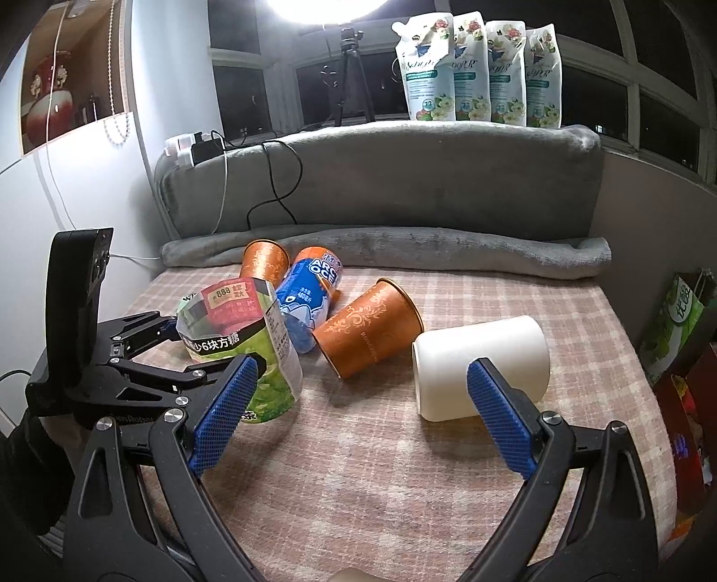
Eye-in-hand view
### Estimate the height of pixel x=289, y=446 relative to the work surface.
Its height is 0.0 in.

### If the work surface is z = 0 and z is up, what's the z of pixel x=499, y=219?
It's 2.4 in up.

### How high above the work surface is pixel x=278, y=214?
It's 2.9 in up.

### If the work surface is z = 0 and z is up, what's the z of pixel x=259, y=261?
It's 2.2 in up.

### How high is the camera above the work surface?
The camera is at 8.3 in.

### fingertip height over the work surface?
I'd estimate 4.3 in.

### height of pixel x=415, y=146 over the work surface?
Its height is 6.5 in.

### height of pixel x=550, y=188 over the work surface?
It's 4.5 in up.

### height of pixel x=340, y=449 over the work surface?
Its height is 0.0 in.

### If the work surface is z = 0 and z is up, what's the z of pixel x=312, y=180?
It's 5.0 in up.

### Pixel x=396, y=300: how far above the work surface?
Its height is 2.5 in.

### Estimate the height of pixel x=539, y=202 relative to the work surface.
It's 3.6 in up.

